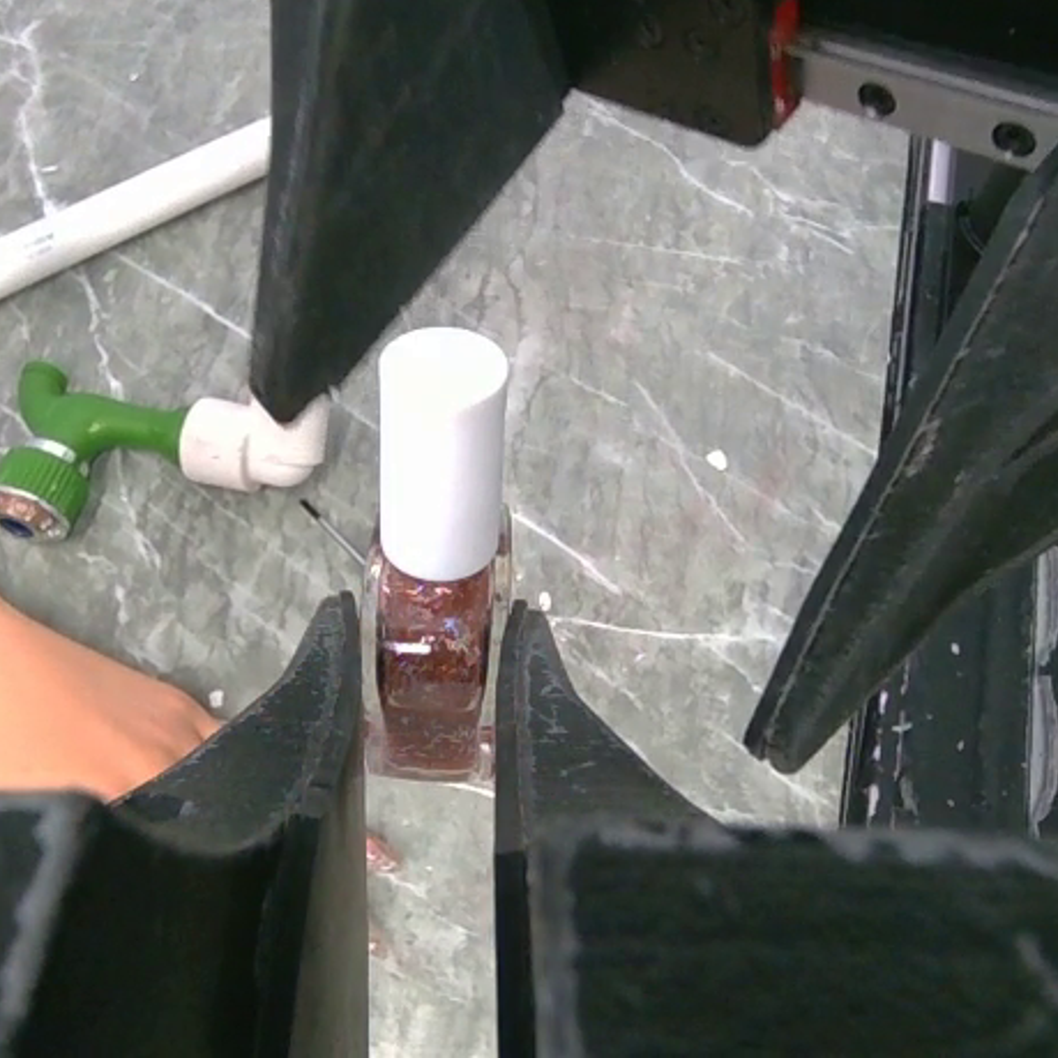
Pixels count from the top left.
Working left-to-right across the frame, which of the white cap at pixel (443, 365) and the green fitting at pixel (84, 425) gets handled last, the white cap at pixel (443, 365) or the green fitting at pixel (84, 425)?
The white cap

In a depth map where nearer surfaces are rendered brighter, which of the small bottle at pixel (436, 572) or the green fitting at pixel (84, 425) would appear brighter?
The small bottle

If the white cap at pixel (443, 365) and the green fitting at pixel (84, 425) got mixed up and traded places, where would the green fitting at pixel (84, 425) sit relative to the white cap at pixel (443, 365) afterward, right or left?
Right

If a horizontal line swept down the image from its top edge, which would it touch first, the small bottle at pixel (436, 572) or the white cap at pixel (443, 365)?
The white cap

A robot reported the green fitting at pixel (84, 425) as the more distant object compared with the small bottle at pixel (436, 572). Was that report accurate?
Yes

